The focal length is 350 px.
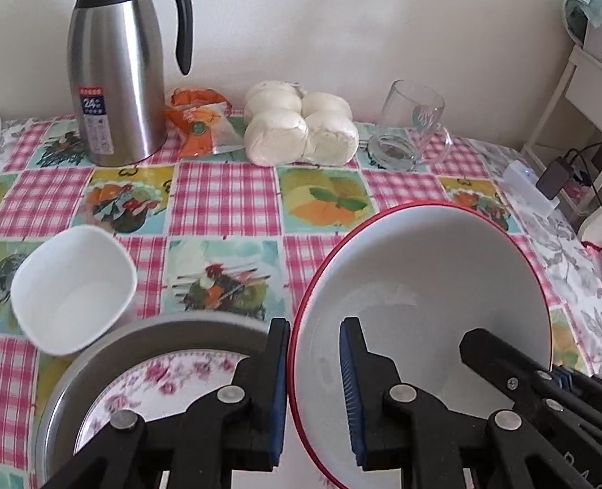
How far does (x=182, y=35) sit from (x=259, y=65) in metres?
0.21

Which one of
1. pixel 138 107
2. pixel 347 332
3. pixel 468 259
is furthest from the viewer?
pixel 138 107

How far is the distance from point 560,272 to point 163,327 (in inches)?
20.53

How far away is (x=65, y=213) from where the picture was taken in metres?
0.34

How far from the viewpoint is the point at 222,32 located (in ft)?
1.46

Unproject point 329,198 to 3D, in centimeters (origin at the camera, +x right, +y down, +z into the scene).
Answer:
(3.4, -5.6, 41.9)

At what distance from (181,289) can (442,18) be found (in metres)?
0.56

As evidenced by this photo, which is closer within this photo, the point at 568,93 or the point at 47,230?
the point at 47,230

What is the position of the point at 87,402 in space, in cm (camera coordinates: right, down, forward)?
(-14.5, 10.6, 18.4)

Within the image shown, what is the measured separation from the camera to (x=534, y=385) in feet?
0.32

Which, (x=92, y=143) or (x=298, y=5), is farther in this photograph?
(x=298, y=5)

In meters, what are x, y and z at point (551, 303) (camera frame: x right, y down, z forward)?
(0.334, 0.080, 0.370)

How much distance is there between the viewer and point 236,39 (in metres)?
0.46

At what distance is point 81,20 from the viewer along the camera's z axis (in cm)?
26.4

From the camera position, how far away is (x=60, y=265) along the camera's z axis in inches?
10.27

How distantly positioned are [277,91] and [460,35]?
1.157 ft

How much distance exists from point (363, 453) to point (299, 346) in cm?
4.9

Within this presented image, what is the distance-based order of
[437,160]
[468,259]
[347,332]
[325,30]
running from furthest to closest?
1. [437,160]
2. [325,30]
3. [468,259]
4. [347,332]

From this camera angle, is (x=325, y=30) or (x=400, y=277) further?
(x=325, y=30)

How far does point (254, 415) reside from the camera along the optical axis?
7.7 centimetres

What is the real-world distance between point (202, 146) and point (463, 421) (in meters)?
0.42

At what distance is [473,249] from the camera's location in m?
0.14

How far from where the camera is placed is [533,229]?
1.519 feet
